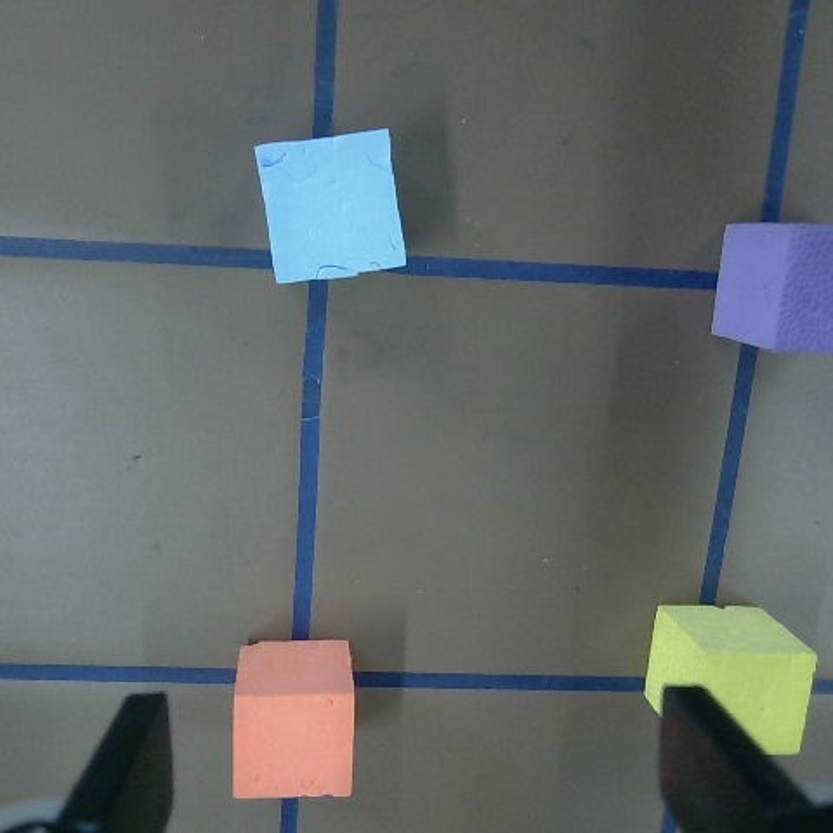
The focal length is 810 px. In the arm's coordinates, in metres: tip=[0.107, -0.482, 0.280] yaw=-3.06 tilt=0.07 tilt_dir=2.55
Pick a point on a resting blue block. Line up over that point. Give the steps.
Resting blue block: pixel (330, 191)
Spot straight below the gripper: (346, 445)
Gap right in the image ≈ -0.007 m
Gap up in the image ≈ 0.125 m
Image right, in the arm's axes = (cos(yaw), sin(yaw)) = (cos(-3.06), sin(-3.06)) = (-0.997, -0.082)
Image up, in the arm's axes = (-sin(yaw), cos(yaw)) = (0.082, -0.997)
Move = gap right × image right + gap up × image up = -0.007 × (-0.997, -0.082) + 0.125 × (0.082, -0.997) = (0.017, -0.124) m
New position = tip + move = (0.107, -0.482) + (0.017, -0.124) = (0.124, -0.606) m
Distance to move = √(0.017² + (-0.124)²) = 0.125 m
Lined up before the move (within 0.02 m)? 0.125 ≥ 0.02, so no
